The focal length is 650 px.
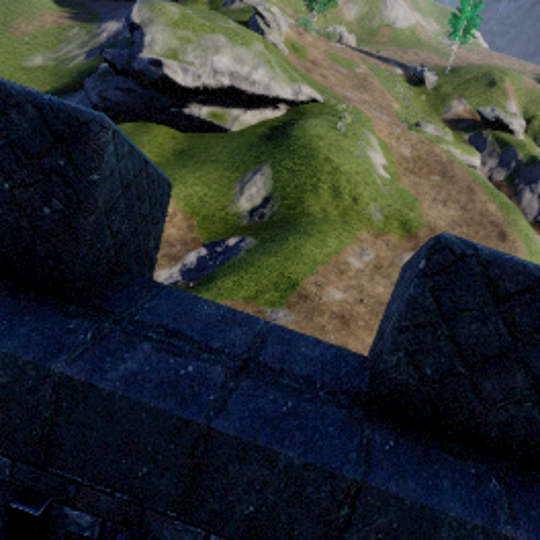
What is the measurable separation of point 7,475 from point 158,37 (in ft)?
143

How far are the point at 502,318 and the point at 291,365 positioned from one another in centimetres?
115

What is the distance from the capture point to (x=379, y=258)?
34.1 metres

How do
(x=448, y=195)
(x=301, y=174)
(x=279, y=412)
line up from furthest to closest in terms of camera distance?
(x=448, y=195), (x=301, y=174), (x=279, y=412)

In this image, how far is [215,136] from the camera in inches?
1747

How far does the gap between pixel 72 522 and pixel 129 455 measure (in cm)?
54

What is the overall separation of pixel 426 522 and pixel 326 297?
26.8 meters

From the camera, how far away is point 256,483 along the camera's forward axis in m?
2.86

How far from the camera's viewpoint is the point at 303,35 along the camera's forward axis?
61.9m

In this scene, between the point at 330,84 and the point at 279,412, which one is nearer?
the point at 279,412

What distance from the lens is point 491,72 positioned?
65.7m

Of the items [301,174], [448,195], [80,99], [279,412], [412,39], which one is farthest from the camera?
[412,39]

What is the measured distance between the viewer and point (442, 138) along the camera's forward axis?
1990 inches

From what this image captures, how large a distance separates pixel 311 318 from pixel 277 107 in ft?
76.9

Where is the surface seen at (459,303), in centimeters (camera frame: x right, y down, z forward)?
(91, 17, 308)

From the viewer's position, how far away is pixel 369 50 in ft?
231

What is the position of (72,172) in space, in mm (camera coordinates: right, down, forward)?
(-957, -464, 3338)

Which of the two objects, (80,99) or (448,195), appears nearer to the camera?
(448,195)

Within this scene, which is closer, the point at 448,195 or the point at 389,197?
the point at 389,197

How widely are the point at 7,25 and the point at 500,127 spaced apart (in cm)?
4818

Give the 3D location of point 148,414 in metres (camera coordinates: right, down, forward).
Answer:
(-0.53, 0.64, 2.88)

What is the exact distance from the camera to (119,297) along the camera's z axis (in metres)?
3.75

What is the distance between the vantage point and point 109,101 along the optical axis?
48030 mm
